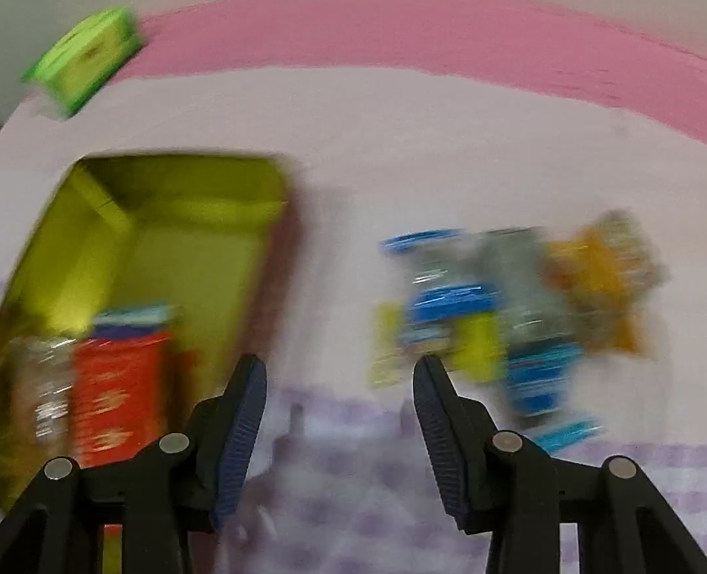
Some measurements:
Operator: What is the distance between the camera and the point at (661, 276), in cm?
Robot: Looks like 19.3 cm.
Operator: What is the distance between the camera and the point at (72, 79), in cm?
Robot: Looks like 31.4 cm.
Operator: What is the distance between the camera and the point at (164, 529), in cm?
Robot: Looks like 5.3 cm.
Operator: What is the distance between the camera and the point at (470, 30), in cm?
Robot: Looks like 29.9 cm.
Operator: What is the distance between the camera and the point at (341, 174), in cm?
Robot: Looks like 25.0 cm.
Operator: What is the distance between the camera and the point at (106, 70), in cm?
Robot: Looks like 34.5 cm.
